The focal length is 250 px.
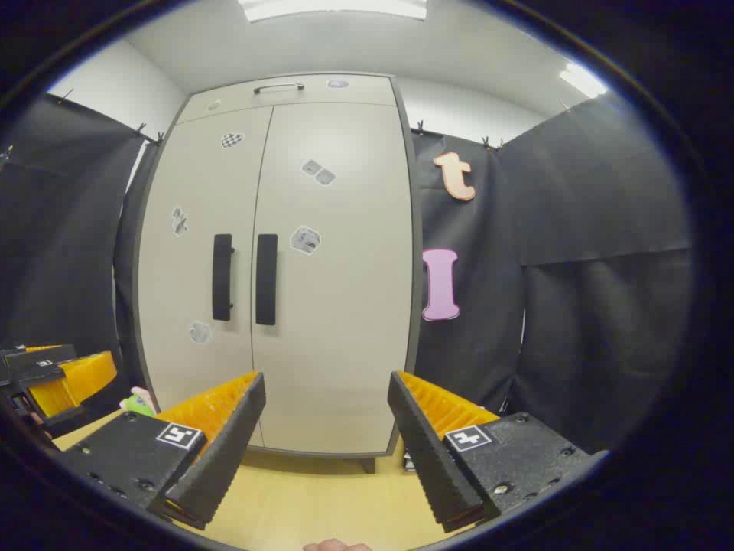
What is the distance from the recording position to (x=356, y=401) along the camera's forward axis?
0.384 metres

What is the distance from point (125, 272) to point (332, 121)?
0.944 meters

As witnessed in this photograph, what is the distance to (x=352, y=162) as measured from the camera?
372mm

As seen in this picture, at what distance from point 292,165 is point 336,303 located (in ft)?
0.883

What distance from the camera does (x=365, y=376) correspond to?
384mm

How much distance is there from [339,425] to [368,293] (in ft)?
0.972

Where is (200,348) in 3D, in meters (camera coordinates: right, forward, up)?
(-0.288, 0.339, -0.148)

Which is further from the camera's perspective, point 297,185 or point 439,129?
point 439,129

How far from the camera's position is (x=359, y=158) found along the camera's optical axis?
37.4cm

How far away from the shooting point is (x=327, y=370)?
374 millimetres

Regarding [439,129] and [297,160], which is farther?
[439,129]

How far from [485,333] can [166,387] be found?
1.147m

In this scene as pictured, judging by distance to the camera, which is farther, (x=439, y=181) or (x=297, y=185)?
(x=439, y=181)

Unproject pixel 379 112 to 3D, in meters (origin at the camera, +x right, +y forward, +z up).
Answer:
(0.042, 0.382, 0.363)

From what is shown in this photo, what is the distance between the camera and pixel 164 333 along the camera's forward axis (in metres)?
0.321

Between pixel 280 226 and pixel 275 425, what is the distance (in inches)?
16.58

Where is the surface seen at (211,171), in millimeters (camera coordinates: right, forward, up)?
(-271, 338, 221)

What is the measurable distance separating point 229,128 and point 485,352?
4.169ft

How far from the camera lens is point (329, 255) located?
369 mm

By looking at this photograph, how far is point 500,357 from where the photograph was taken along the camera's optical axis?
101.4cm

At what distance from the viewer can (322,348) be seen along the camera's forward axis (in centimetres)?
37.1
